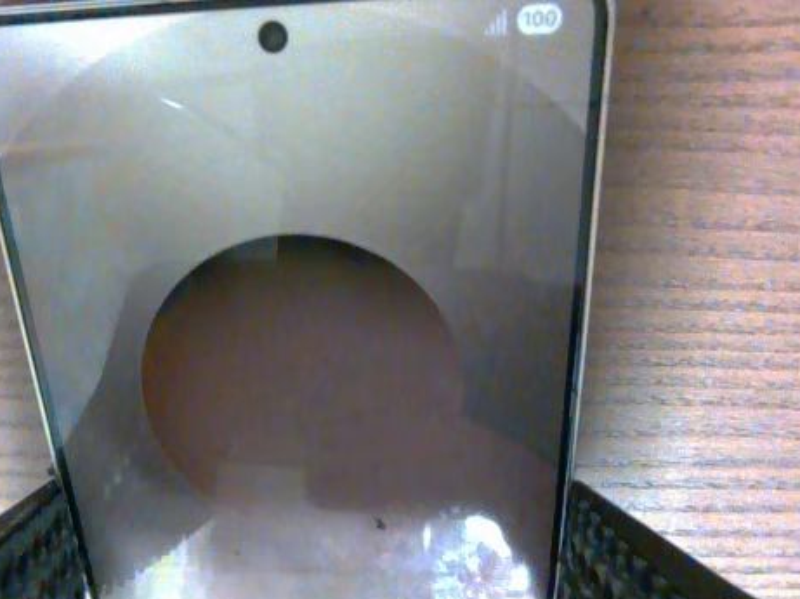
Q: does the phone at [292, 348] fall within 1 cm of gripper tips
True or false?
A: False.
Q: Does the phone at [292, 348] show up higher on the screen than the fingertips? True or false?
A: True.
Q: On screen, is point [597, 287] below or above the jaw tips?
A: Above.
